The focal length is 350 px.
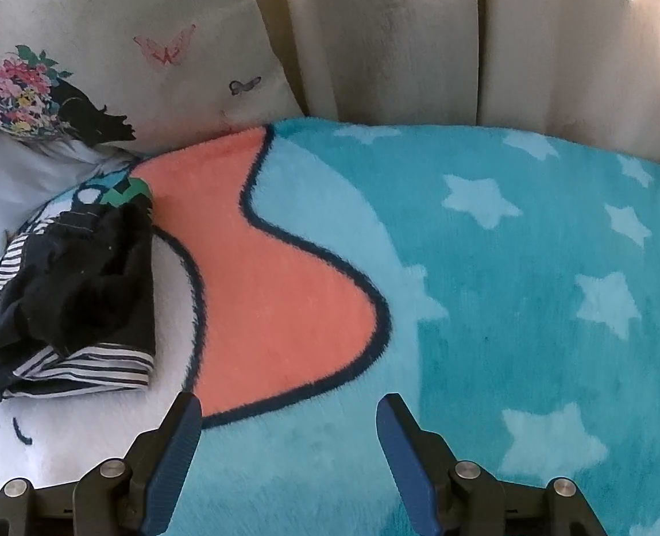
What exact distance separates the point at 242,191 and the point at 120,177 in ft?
0.468

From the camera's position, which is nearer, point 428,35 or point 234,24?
point 234,24

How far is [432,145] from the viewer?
0.274 metres

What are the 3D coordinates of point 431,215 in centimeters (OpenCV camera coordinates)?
(6.9, -3.6, 23.0)

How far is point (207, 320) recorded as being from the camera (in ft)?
0.648

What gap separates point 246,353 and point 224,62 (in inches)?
8.11

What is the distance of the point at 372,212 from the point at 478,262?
77 mm

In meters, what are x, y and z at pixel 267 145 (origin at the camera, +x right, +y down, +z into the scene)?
(-0.050, -0.104, 0.281)

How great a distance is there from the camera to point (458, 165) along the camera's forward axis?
258mm

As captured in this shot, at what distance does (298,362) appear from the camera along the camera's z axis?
17.8 centimetres

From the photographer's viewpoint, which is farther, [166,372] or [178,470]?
[166,372]

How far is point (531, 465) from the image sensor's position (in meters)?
0.128

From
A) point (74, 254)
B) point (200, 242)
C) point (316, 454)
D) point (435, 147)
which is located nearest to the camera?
point (316, 454)

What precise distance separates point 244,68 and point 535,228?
0.243m

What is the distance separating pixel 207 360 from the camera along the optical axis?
182 mm

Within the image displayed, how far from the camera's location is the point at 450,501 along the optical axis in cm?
6.4

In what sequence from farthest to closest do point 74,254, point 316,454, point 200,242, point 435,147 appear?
point 435,147 → point 200,242 → point 74,254 → point 316,454

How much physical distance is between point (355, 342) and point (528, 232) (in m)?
0.145

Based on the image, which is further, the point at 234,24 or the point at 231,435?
the point at 234,24

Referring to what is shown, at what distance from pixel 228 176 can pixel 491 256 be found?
200mm

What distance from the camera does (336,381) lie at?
0.170 m

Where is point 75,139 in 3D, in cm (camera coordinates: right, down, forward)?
(-22.9, -12.8, 25.0)

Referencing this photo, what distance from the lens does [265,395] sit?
0.168m
